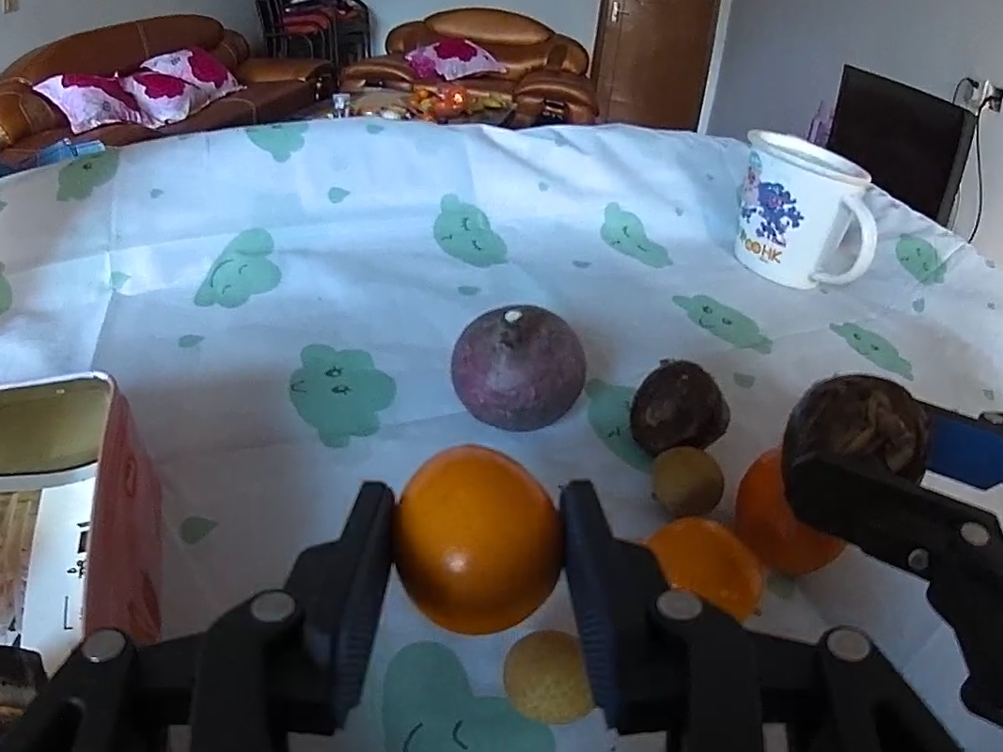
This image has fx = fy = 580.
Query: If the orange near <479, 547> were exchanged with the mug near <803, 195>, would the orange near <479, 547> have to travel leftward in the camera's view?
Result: No.
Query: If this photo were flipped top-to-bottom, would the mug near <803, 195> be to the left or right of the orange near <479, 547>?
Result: Right.
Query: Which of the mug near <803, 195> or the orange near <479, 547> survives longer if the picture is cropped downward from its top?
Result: The orange.
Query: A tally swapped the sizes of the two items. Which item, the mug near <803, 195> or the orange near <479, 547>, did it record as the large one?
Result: The orange.
